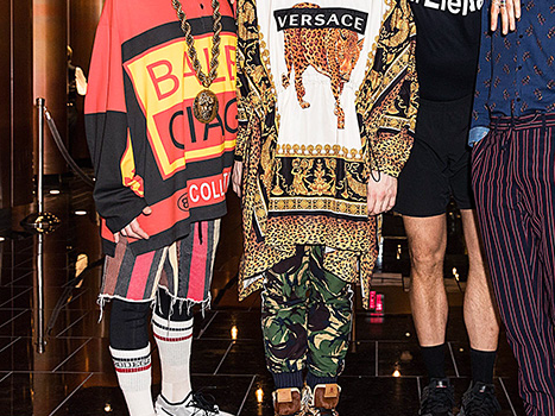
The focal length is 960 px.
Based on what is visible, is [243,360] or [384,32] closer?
[384,32]

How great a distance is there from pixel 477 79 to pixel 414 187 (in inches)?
17.9

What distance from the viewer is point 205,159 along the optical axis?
2.98 metres

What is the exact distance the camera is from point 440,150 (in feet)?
10.5

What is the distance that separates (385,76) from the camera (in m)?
2.88

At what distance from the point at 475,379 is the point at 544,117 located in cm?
107

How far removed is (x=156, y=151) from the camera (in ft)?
9.53

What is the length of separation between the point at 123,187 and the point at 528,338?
1.29 m

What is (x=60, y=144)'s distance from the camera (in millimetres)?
7288

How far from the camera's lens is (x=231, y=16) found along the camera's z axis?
2.97 m

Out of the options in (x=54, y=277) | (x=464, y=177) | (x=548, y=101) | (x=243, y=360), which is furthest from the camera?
(x=54, y=277)

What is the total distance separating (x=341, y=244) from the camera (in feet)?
9.62

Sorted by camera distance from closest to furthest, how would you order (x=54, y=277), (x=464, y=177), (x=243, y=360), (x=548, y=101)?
1. (x=548, y=101)
2. (x=464, y=177)
3. (x=243, y=360)
4. (x=54, y=277)

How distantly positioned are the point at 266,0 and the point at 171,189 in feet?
2.08

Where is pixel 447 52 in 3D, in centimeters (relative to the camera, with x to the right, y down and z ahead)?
(56, -51, 311)

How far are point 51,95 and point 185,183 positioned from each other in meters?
10.7

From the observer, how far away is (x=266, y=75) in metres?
2.87

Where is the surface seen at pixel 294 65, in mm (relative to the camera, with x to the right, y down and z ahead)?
(49, -421, 2842)

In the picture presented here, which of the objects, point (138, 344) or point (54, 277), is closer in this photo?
point (138, 344)

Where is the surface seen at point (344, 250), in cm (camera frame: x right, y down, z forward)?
(20, 13, 294)

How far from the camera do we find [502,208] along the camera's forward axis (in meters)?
2.85

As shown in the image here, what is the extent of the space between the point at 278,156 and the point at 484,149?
0.63 m

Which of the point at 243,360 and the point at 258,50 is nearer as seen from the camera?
the point at 258,50
